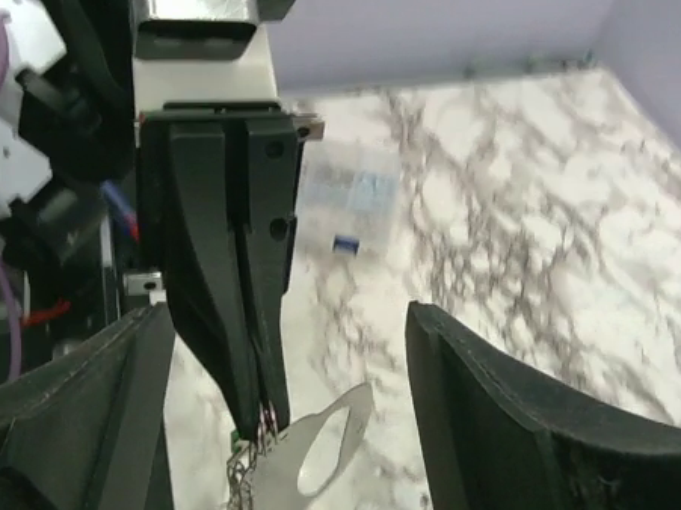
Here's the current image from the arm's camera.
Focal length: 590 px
Along the camera's viewing axis, the spot at pixel (296, 17) is 75.5 centimeters out.
Along the camera's viewing axis, the spot at pixel (139, 64) is 22.4 centimeters out.
Along the camera's viewing axis, the spot at pixel (15, 350) is 52.4 centimeters out.
Along the camera's viewing axis, the spot at pixel (203, 49) is 22.3 centimeters out.
Along the camera's viewing axis, the spot at pixel (533, 95) is 85.1 centimeters out.
